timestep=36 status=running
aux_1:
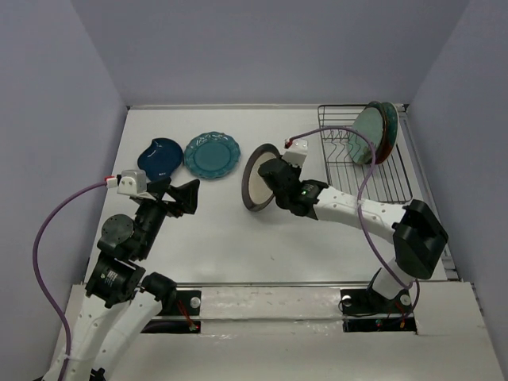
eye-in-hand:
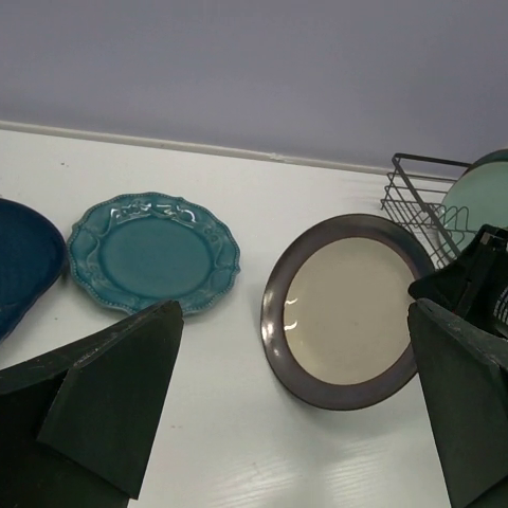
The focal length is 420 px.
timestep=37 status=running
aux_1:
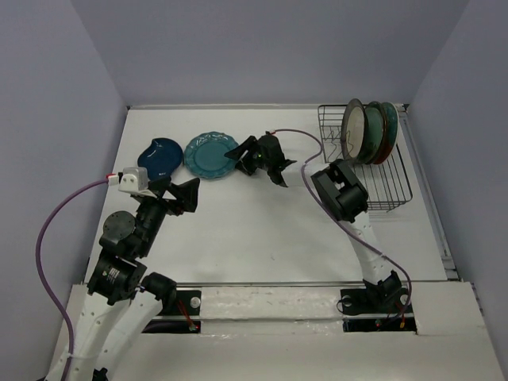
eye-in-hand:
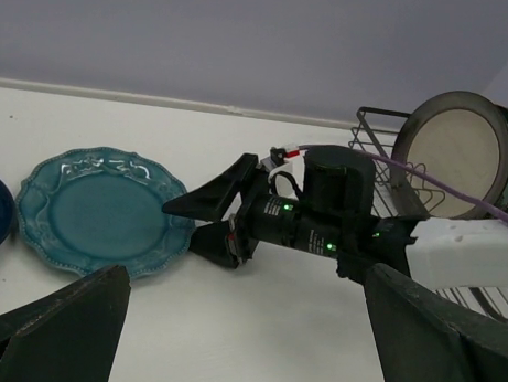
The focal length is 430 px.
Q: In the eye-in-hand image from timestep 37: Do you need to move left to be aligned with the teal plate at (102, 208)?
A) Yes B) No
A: A) Yes
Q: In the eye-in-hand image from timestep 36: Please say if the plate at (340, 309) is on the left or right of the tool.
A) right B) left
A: A) right
